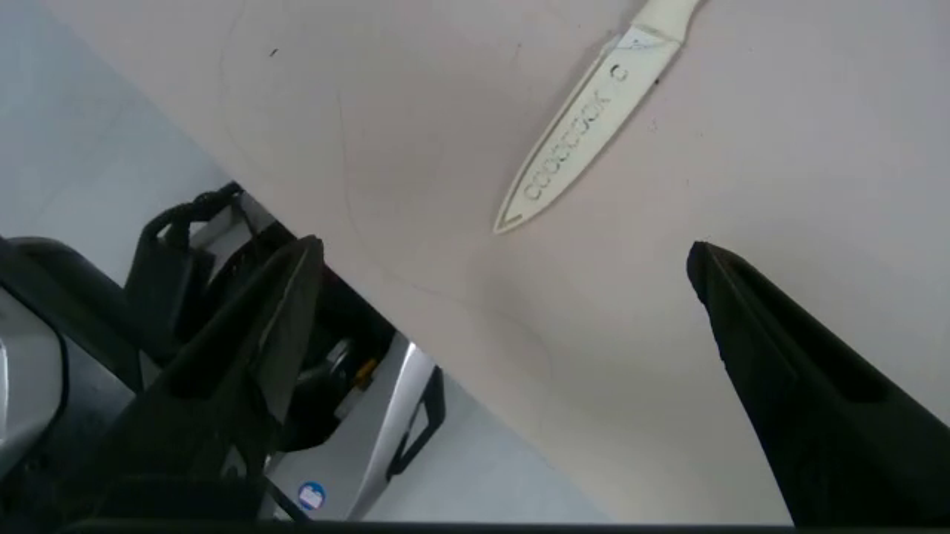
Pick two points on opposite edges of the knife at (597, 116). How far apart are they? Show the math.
Actual size ~ 2.6 cm
Edges: (570, 97), (616, 130)
Size in the image = sqrt((616 - 570)**2 + (130 - 97)**2) = 57 px
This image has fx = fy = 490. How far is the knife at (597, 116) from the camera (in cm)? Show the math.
Distance from the camera = focal length * actual size / size in the image = 490 * 2.6 / 57 = 22.4 cm
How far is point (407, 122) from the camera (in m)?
0.234
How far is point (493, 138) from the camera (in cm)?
23.2
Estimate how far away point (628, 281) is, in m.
0.228
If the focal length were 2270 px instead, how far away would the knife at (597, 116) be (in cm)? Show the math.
Distance from the camera = focal length * actual size / size in the image = 2270 * 2.6 / 57 = 103.5 cm
